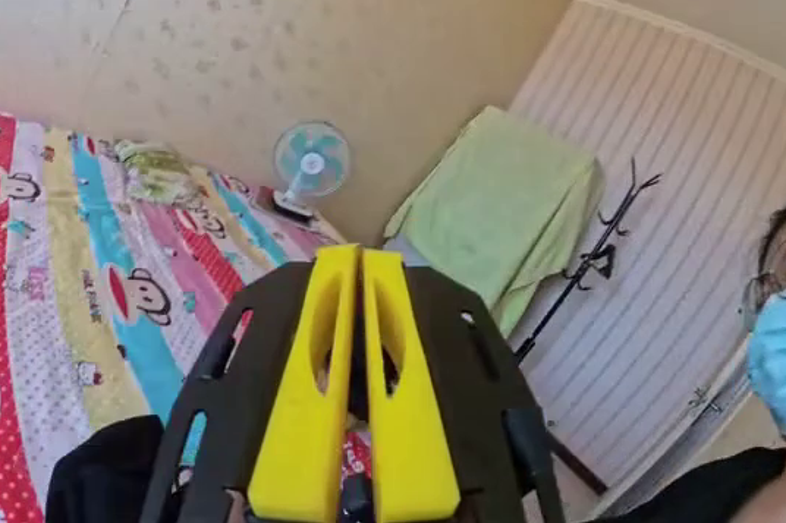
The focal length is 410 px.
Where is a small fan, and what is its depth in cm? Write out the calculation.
Pixel: (313, 158)
Edge pixels: (274, 169), (348, 169)
Size in the image = 348 - 274 = 74 px
True size ≈ 32.6 cm
Depth = focal length × true size / size in the image = 410 × 32.6 / 74 = 180.6 cm
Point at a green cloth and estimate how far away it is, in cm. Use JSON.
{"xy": [508, 202], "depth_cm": 231.6}
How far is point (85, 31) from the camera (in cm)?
113.1
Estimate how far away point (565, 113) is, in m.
2.456
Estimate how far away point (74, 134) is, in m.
1.279
